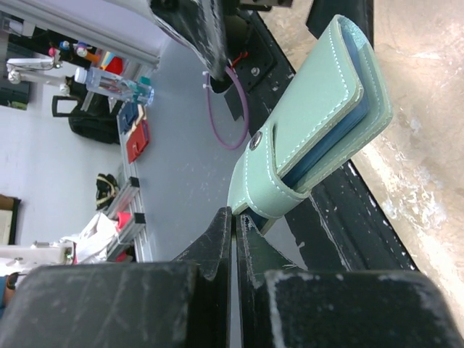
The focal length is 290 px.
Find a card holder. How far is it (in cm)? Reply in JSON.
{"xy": [334, 108], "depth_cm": 8.8}
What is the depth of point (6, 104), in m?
2.426
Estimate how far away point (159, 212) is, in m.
0.654
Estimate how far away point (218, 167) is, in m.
0.506
